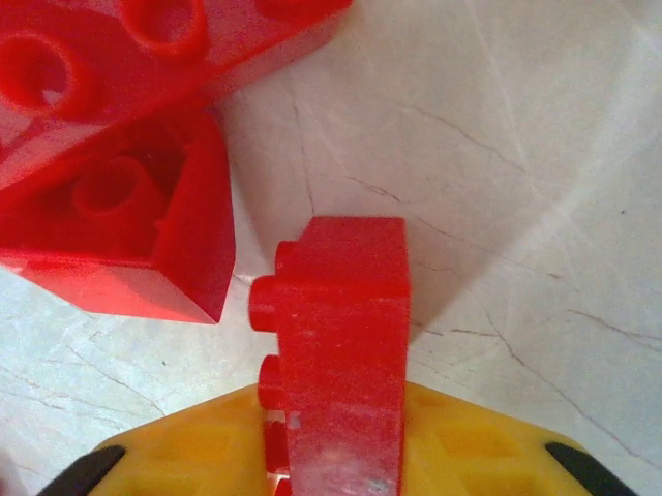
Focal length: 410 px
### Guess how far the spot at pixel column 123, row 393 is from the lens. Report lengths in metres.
0.115

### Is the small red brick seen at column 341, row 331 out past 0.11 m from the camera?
no

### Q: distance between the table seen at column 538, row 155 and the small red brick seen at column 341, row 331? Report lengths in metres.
0.049

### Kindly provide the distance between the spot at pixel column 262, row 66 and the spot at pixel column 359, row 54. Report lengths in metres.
0.018

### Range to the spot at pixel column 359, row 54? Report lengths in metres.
0.072

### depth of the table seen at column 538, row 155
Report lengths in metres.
0.074

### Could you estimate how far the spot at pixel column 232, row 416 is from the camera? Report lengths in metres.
0.073

